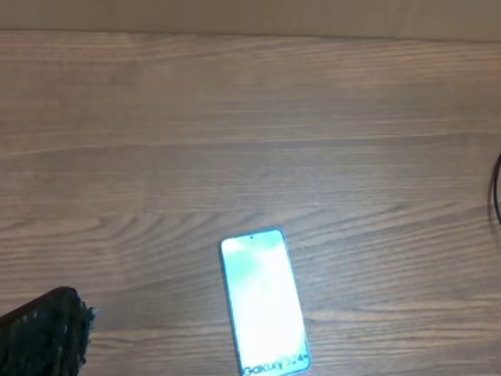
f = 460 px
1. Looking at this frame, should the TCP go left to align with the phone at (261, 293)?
Yes.
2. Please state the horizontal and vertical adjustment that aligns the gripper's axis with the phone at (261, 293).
The gripper should go 2.1 in to the left and 11.7 in down.
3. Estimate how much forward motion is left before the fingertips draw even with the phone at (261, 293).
It's 12.6 in.
